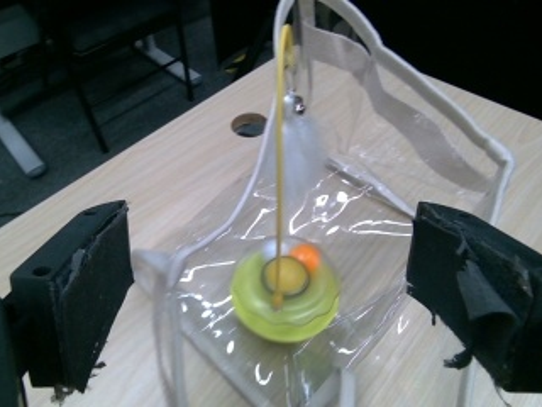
Please give distance of point (53, 262) from the toy near (285, 297). (Unit: meters) Just the number.

0.231

Q: distance between the small orange ball near (305, 255) and point (537, 309) in meters? Just the number.

0.239

As seen in the photo, which lies farther from the camera: the small orange ball near (305, 255) or point (537, 309)?

small orange ball near (305, 255)

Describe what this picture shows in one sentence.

A robot gripper's two dark, worn fingers are open over a light wooden table, with a clear plastic bag with pale edging and a yellow-green toy with an upright yellow rod and a hanging white feathery tuft between them.

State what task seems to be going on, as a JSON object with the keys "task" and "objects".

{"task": "apparently putting a toy into a clear bag or taking it out", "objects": ["yellow-green toy", "clear plastic bag"]}

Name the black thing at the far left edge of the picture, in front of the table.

It is one of the gripper's fingers.

what depth is the toy near (285, 297) at
(Unit: meters) Just the number.

0.282

